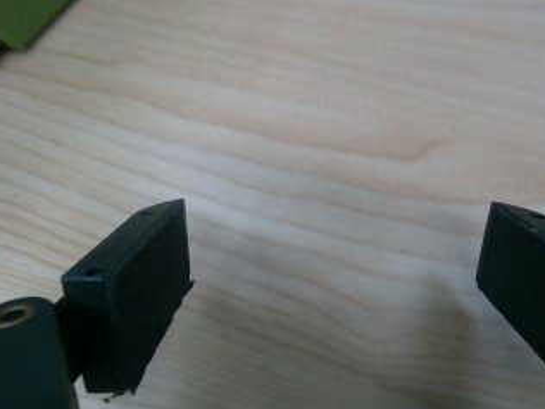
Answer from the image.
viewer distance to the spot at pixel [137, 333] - 6.8cm
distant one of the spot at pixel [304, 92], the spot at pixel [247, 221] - the spot at pixel [304, 92]
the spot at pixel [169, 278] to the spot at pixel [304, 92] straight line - 9.5cm
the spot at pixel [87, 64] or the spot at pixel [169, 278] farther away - the spot at pixel [87, 64]
